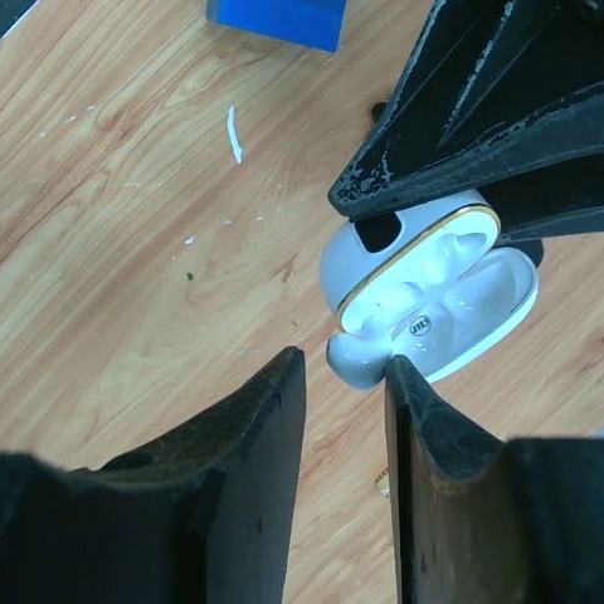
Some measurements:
> Approach-axis distance from fingertips to the thin white scrap at pixel [230, 126], please. I need it in centimetres. Number only.
20.0
> How far must I push the gripper forward so the fingertips line up with the white charging case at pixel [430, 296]? I need it in centimetres. Number only.
1.7
> Work out how far left or right the thin white scrap at pixel [230, 126] is from the claw. I need it in centimetres. Number only. Count right as positive.
-7.4
